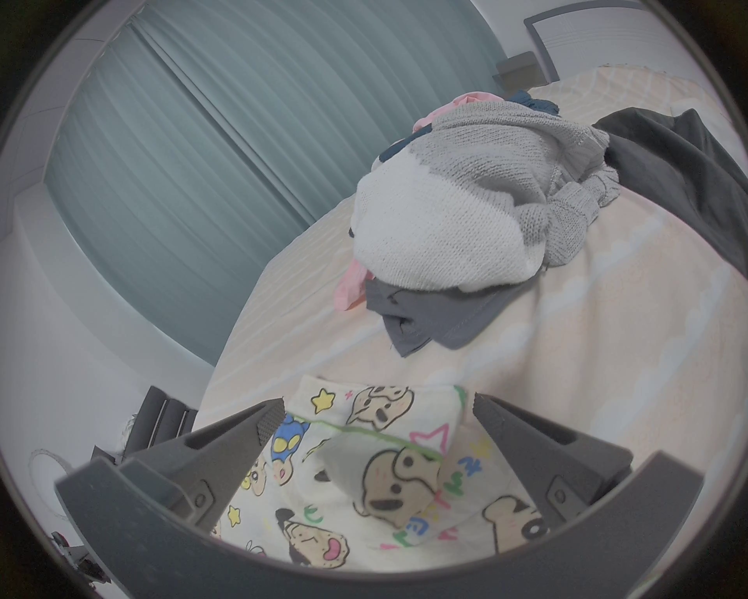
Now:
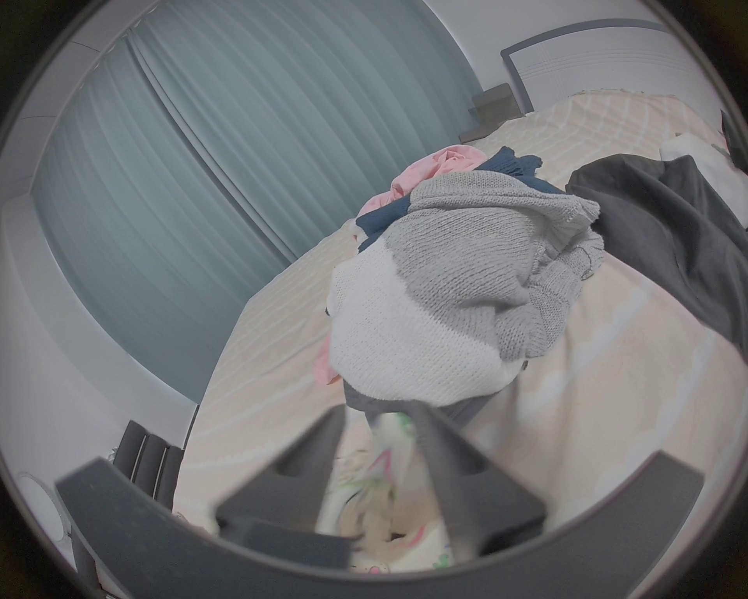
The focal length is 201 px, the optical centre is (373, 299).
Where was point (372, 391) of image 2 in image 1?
[395, 274]
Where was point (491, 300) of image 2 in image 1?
[509, 186]
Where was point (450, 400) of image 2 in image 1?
[474, 275]
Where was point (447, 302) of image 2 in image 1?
[468, 173]
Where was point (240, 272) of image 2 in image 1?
[261, 237]
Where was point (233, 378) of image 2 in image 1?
[253, 326]
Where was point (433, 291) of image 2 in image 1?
[454, 168]
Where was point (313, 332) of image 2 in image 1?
[334, 270]
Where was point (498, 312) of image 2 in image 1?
[517, 203]
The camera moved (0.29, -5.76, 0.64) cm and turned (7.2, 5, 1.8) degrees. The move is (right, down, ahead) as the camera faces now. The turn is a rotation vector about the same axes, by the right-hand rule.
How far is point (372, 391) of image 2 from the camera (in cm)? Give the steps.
Match in image 1: (395, 274)
Lens distortion: small
With the camera's turn undone = (395, 274) rotated by (-7.2, -5, -1.8) degrees = (377, 299)
Shift in y = 299 − 391 = -92 px
Pixels from centre = 299 − 299 = 0 px
Depth = (focal length × move down − pixels from centre × move ahead) ÷ shift = (201 × (-5.76) − 0 × 0.64) ÷ (-92) = (-1157.76 − 0) ÷ (-92) = -1157.76 ÷ (-92) = 12.6 cm
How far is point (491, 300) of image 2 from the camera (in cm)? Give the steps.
Match in image 1: (509, 186)
Lens distortion: too large to triangulate
Depth ≈ 10.5 cm
